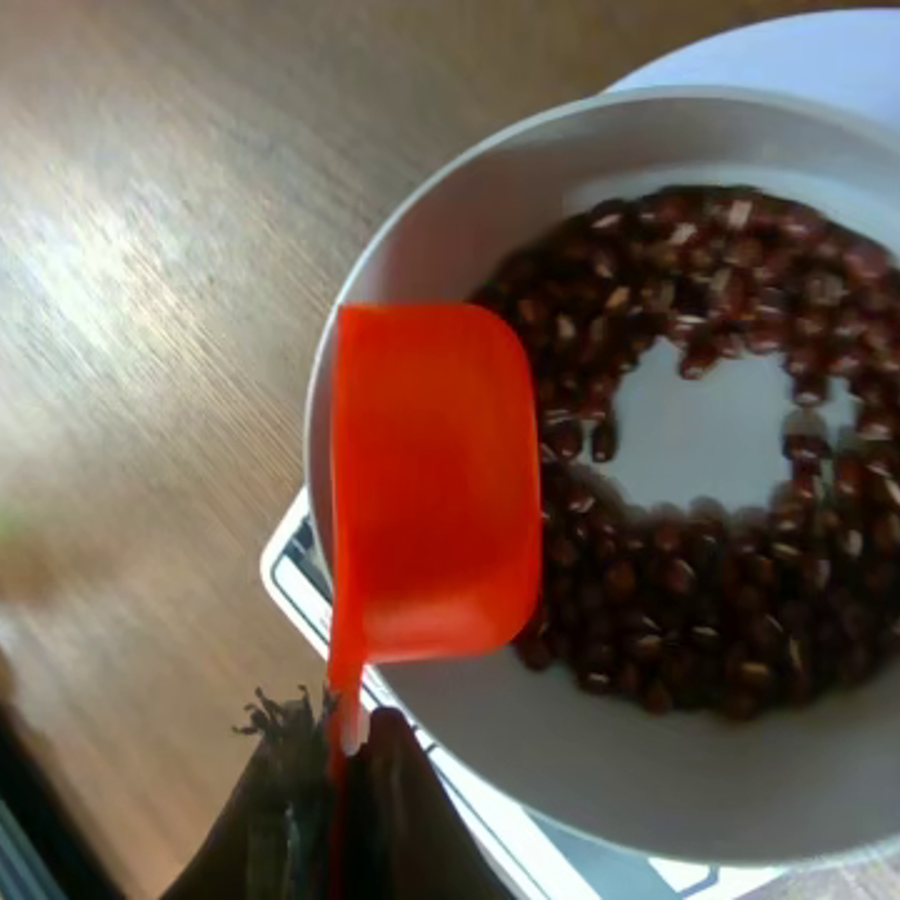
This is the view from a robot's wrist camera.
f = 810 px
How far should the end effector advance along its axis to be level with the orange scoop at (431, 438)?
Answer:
1.2 in
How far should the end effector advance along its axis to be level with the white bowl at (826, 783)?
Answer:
1.0 in
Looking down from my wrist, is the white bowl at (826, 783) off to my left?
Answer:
nope
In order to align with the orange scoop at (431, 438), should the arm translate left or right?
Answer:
right
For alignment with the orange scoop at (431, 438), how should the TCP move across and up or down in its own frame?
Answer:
right 0.4 in / up 1.0 in
